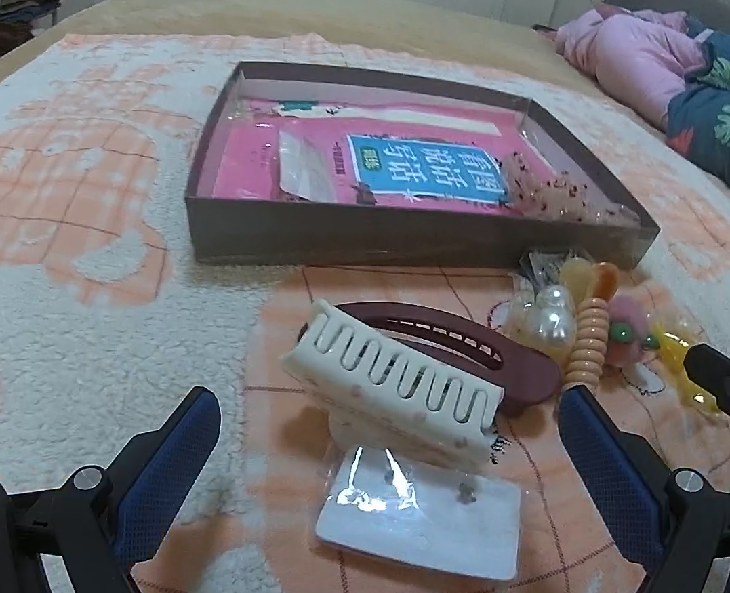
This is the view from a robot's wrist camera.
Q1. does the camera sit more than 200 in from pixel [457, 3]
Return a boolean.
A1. false

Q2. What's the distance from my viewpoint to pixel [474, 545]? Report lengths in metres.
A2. I'd say 0.11 m.

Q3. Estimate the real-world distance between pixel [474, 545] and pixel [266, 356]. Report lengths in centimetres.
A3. It comes to 11 cm.

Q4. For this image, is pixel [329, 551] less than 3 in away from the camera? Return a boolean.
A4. false

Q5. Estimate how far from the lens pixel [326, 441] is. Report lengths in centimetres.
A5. 15 cm, roughly.

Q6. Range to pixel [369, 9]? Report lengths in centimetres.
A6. About 96 cm from the camera.

